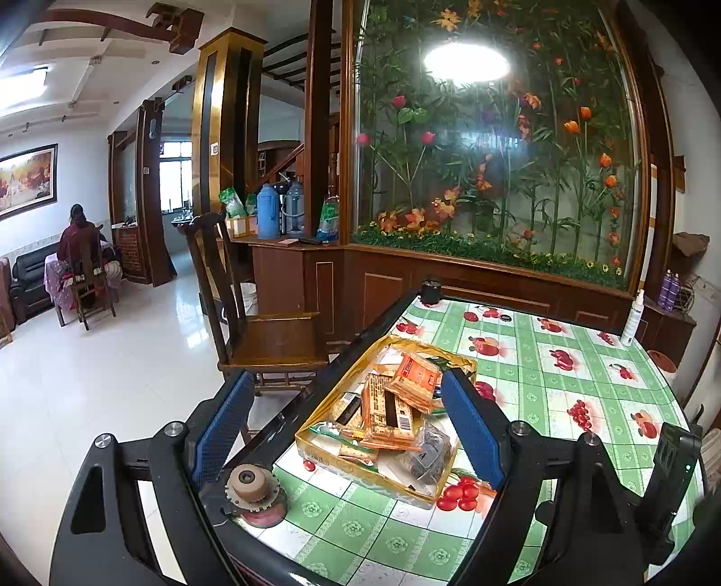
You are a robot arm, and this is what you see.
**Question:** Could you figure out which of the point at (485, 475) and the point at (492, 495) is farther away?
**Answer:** The point at (492, 495).

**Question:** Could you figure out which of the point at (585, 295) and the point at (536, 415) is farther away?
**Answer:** The point at (585, 295).

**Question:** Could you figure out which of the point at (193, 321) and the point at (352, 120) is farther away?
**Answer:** The point at (193, 321).

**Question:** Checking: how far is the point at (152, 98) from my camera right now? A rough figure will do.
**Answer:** 2135 mm.

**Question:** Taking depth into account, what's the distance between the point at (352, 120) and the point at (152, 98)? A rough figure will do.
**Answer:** 2936 mm.

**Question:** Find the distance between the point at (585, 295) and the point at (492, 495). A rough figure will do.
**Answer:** 1413 mm.

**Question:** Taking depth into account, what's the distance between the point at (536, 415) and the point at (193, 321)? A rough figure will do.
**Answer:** 2543 mm.

